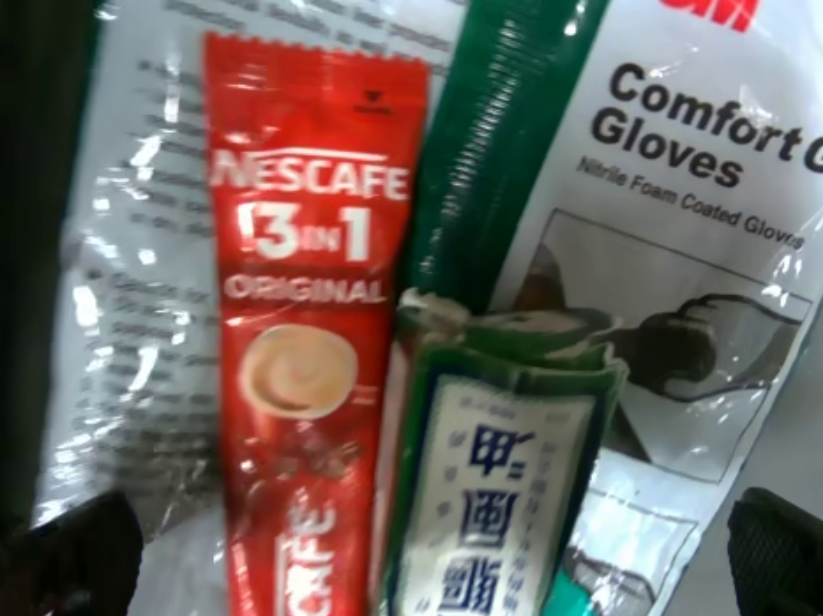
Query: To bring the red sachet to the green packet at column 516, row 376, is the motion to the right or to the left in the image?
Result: right
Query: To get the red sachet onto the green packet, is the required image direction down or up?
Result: down
